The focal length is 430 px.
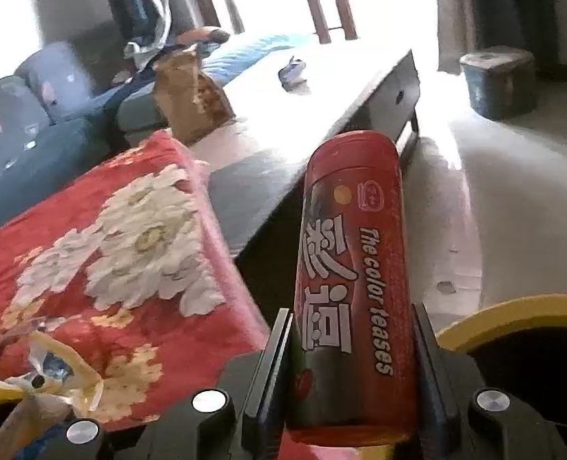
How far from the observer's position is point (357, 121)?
3.382ft

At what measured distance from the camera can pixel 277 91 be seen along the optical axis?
1306 millimetres

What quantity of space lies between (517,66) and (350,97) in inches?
34.86

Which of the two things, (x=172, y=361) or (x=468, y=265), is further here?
(x=468, y=265)

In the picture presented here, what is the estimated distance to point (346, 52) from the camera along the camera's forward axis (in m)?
1.481

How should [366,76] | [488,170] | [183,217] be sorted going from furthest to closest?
1. [488,170]
2. [366,76]
3. [183,217]

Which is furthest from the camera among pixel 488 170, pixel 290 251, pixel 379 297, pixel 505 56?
pixel 505 56

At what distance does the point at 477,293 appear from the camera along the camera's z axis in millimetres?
955

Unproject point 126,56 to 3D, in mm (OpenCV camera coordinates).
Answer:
(-1077, -1132, 2528)

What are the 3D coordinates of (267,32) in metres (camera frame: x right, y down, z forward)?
(-0.113, -1.080, 2.167)

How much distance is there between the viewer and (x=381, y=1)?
2.400 metres

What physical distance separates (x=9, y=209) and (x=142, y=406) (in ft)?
6.438

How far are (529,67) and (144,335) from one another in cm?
174.2

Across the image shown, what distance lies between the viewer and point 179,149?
73.7cm

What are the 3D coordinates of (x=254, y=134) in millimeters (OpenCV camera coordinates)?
(-76, -239, 1056)

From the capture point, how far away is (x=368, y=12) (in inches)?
94.29

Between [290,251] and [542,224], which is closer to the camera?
[290,251]

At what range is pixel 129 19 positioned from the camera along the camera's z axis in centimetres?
249.8

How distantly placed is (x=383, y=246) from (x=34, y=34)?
11.790 ft

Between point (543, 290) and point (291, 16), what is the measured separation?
2284 mm

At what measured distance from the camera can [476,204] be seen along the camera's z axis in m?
1.217

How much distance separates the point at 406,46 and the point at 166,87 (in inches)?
33.72

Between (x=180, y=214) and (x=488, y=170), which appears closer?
(x=180, y=214)
